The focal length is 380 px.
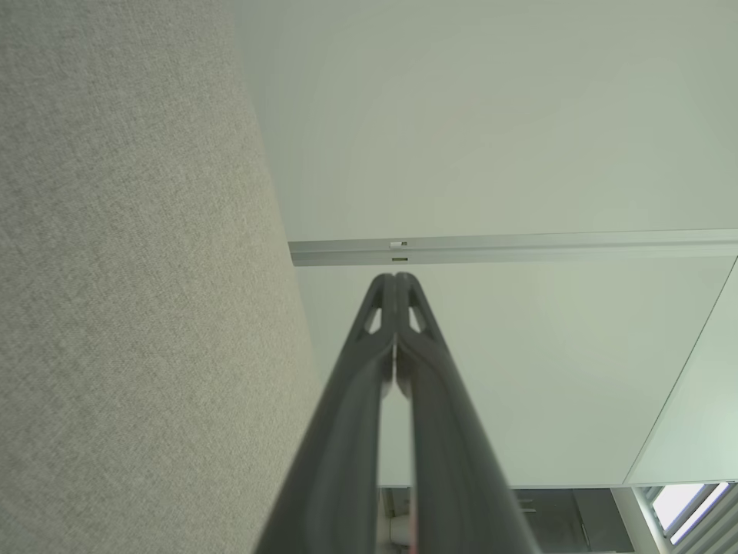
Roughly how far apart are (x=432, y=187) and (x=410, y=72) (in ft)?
0.654

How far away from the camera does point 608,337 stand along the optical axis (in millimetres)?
823

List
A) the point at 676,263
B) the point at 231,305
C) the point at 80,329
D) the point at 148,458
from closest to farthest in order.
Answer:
the point at 80,329
the point at 148,458
the point at 231,305
the point at 676,263

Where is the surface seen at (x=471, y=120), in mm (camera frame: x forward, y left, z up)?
(610, -173, 263)

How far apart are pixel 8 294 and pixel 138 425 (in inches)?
3.76

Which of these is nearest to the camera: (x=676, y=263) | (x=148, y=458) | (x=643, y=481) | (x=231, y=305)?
(x=148, y=458)

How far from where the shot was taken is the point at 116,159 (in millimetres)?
184

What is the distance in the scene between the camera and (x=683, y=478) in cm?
109.3

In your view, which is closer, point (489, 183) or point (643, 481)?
point (489, 183)

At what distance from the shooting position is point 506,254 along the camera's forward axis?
738 mm

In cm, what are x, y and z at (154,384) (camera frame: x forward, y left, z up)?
(21.0, 11.8, -5.9)

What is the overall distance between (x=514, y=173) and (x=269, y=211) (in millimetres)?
456

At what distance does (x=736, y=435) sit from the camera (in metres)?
0.961

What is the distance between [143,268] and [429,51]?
543 millimetres

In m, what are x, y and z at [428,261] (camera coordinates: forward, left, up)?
(0.774, -0.126, 0.034)

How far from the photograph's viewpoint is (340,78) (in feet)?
1.995

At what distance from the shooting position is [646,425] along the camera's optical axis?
38.34 inches

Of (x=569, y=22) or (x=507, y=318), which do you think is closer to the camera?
(x=569, y=22)

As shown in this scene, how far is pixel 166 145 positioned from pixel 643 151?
69.7cm

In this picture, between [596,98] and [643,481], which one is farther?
[643,481]

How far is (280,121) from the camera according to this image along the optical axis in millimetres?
657

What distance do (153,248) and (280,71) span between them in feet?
1.691

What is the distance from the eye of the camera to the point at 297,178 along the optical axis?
718 mm
